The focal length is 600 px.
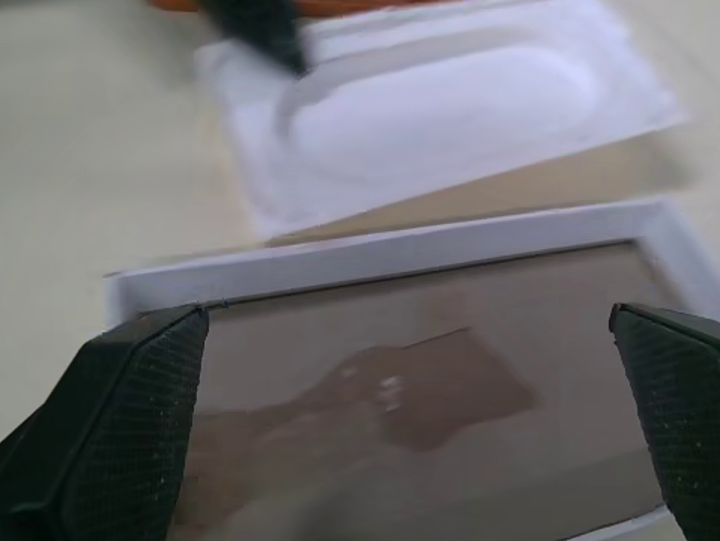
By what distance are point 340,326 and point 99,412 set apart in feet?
0.37

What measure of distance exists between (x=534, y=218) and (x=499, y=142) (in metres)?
0.05

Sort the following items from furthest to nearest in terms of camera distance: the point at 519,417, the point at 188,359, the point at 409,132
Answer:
the point at 409,132, the point at 519,417, the point at 188,359

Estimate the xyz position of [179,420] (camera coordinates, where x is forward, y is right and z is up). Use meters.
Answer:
(0.085, -0.026, -0.022)

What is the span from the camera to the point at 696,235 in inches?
8.52

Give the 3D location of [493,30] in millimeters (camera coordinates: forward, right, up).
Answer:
(274, 62, 110)

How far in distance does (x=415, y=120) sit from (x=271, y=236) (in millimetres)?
82

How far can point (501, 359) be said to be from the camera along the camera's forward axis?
6.86 inches

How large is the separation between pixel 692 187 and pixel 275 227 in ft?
0.54

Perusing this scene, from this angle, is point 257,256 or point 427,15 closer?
point 257,256

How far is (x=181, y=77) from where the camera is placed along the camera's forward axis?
22.6 centimetres

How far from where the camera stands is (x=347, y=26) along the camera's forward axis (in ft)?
0.83

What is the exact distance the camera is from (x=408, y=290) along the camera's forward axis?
18.5cm

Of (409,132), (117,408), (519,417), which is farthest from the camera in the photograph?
(409,132)

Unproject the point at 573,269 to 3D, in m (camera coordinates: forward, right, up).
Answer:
(0.200, 0.072, 0.000)

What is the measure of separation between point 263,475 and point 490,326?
8.1 centimetres

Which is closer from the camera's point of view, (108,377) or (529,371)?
(108,377)

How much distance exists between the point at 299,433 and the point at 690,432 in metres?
0.10

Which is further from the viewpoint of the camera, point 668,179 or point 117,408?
point 668,179

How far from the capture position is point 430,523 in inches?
5.47

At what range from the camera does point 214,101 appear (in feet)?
0.72

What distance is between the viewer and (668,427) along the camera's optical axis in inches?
3.29

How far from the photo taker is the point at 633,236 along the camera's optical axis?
21.4 centimetres
